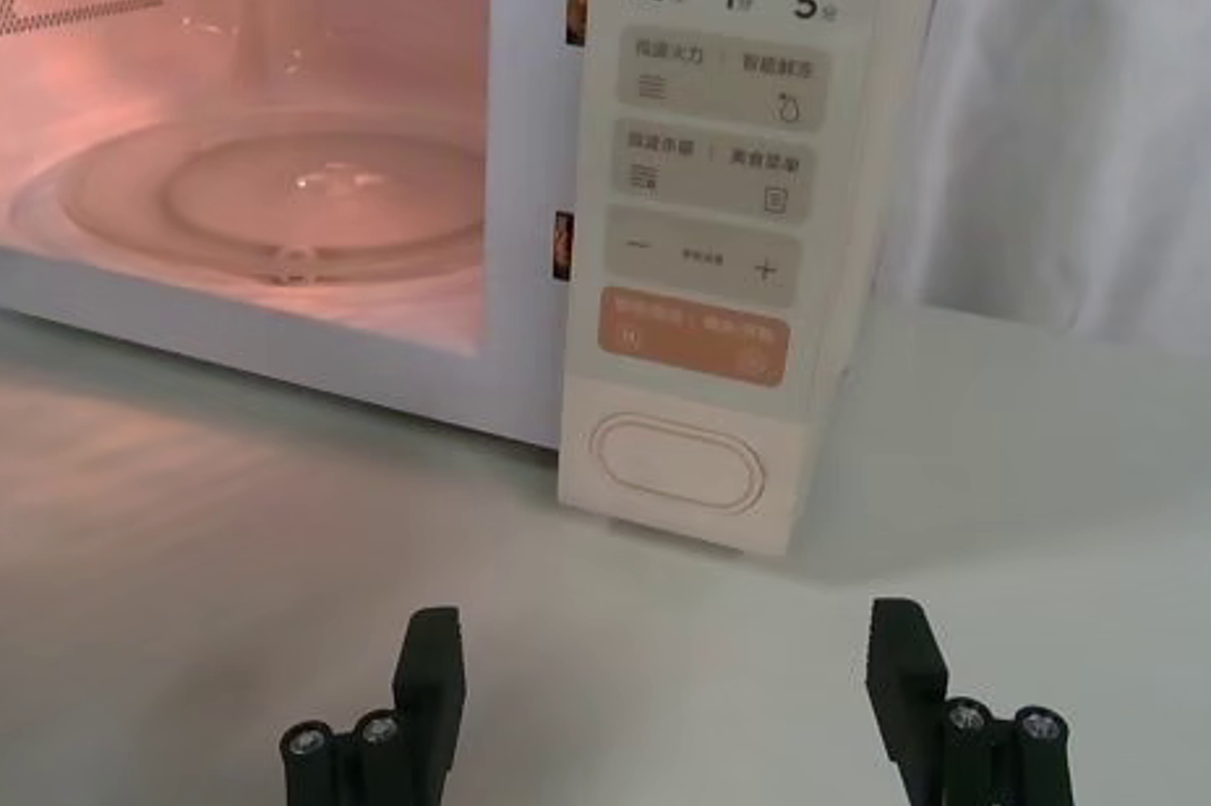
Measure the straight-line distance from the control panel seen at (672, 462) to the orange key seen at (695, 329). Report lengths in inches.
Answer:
2.0 inches.
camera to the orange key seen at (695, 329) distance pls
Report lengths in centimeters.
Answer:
31.2 centimeters.
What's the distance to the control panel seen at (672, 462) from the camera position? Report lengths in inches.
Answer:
13.2 inches.
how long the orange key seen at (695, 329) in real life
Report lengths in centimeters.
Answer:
5.8 centimeters.
